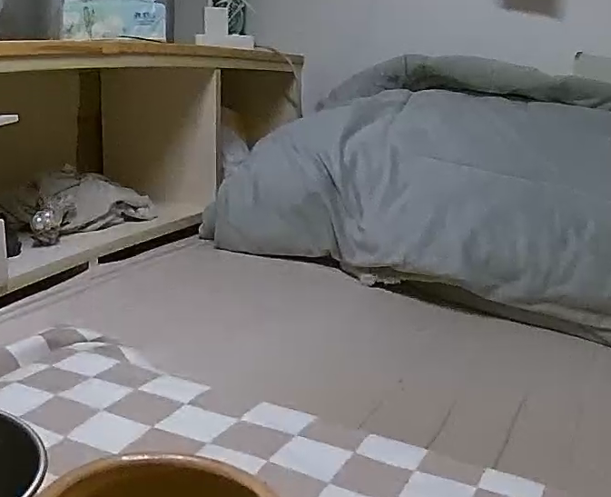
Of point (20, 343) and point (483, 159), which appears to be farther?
point (483, 159)

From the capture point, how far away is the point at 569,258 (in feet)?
2.981

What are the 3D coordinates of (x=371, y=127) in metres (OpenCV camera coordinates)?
(0.109, -0.193, 1.070)

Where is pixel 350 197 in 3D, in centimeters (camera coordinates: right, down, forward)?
(6.8, -7.7, 101.3)

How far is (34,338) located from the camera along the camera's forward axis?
58.7 centimetres

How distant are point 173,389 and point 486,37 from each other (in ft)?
3.506

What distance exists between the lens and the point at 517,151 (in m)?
1.015

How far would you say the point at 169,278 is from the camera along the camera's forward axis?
0.895m

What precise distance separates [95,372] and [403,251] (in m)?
0.568

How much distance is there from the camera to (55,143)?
1.154 meters

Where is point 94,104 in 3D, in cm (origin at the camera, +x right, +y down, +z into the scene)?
(-38.7, -28.9, 124.3)

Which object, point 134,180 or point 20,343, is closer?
point 20,343

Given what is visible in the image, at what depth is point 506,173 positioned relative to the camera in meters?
0.979

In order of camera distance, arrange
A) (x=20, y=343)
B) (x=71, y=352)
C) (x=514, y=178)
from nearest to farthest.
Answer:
1. (x=71, y=352)
2. (x=20, y=343)
3. (x=514, y=178)

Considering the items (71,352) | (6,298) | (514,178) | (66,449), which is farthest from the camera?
(514,178)

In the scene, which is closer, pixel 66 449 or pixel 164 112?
pixel 66 449

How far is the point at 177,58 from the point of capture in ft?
3.393

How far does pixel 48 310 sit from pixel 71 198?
0.926 feet

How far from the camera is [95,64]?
2.798ft

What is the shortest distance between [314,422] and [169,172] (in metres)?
0.845

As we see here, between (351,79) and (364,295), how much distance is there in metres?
0.509

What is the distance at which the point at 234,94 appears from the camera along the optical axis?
4.680ft

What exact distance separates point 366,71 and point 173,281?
2.009 feet
